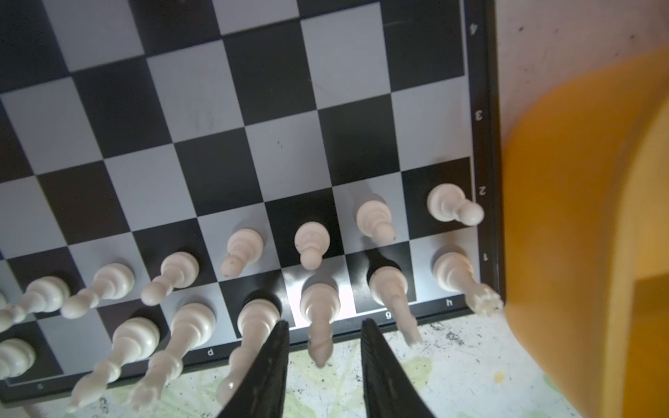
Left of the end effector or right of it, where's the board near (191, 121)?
Left
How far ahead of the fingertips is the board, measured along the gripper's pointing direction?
Approx. 0.04m
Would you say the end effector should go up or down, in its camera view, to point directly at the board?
Up
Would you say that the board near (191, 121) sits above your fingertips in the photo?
Yes
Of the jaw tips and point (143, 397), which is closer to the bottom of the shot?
Point (143, 397)
